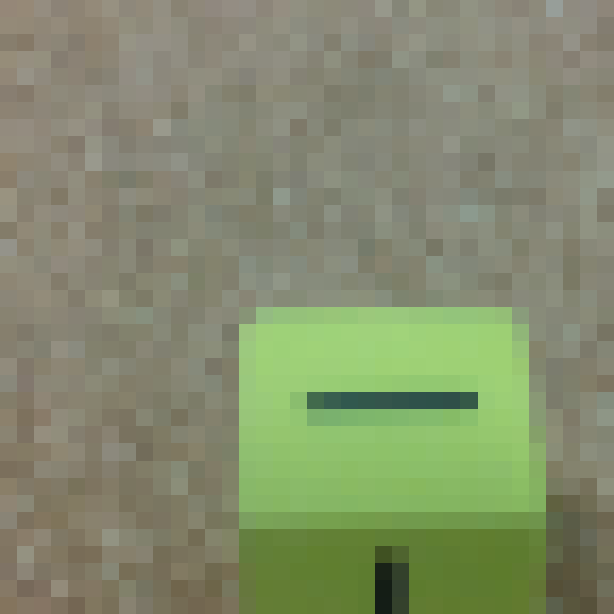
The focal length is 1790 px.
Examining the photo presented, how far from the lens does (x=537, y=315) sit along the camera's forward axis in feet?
0.862

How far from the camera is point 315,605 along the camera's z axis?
8.05 inches

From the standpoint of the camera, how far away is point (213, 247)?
10.82 inches

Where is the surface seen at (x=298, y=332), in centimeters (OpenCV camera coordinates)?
(-0.1, 0.3, 21.4)

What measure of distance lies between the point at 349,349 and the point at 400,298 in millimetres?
55

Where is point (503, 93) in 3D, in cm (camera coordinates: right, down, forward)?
(3.3, -3.6, 29.8)

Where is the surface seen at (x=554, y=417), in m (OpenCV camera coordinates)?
(0.034, 0.016, 0.249)

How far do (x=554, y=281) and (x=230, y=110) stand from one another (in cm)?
6.5

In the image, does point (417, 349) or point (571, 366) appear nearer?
point (417, 349)

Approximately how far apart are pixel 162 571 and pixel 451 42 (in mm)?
119

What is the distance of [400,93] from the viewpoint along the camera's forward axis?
0.299m

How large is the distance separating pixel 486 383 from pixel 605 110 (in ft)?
0.330

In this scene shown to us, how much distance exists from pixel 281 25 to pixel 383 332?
0.373 ft

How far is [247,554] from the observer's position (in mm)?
198

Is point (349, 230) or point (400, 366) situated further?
point (349, 230)

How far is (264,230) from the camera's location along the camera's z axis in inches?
10.92

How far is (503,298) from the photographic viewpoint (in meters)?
0.265

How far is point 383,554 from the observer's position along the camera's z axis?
19.8 cm

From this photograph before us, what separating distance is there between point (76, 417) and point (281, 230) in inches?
1.84

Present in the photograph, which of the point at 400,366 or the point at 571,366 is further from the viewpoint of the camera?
the point at 571,366

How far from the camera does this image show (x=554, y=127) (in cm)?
29.2
